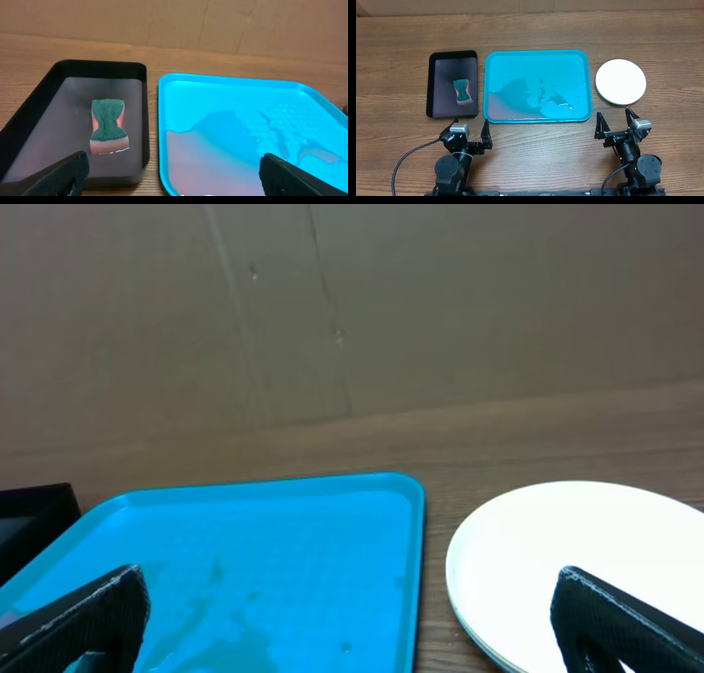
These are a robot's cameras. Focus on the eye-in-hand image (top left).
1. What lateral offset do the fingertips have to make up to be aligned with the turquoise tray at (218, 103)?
right: 9.5 cm
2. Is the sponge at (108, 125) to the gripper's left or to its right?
left
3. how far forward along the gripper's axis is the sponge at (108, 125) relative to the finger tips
15.0 cm
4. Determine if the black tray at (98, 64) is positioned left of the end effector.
yes
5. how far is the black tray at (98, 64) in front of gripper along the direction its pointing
30.5 cm
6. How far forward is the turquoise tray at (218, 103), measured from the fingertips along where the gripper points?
27.1 cm
